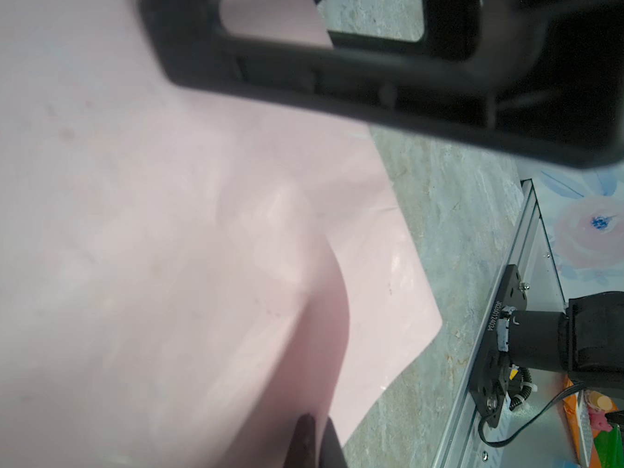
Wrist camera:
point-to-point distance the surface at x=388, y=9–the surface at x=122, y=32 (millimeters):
287
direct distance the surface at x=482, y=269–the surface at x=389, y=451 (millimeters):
243
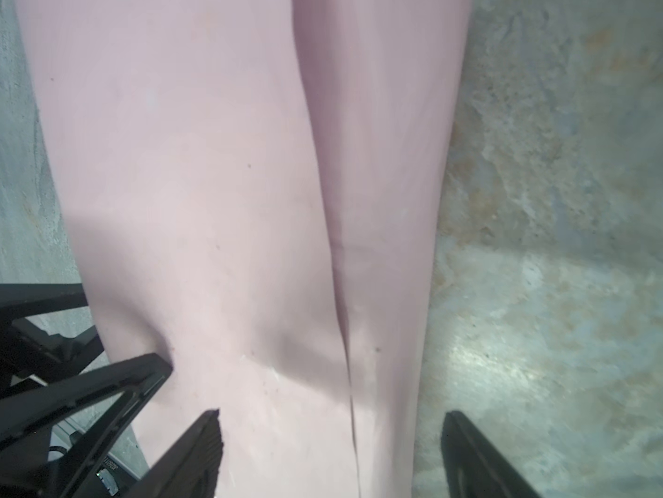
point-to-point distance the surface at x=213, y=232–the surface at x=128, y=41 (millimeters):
58
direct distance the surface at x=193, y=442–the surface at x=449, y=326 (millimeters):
117
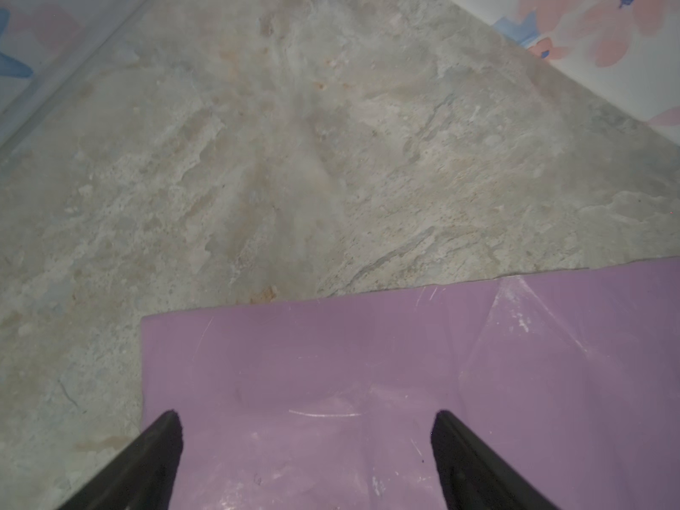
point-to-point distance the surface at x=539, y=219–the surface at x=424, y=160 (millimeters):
124
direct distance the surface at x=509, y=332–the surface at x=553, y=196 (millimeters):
147
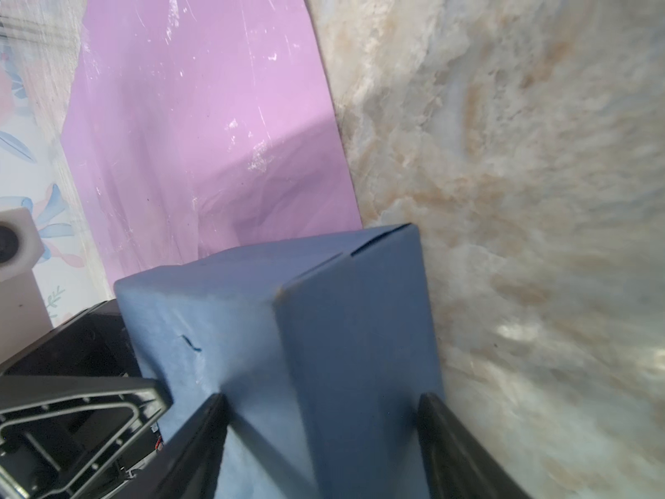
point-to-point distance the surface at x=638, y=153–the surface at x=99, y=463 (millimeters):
229
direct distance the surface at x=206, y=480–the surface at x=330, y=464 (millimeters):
36
